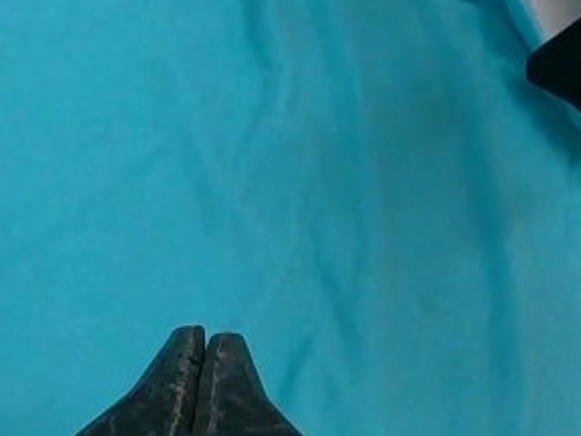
| depth at pixel (567, 31) | 339 mm |
| lens-to-pixel (477, 300) distance | 382 mm |
| depth reading for pixel (214, 111) | 333 mm |
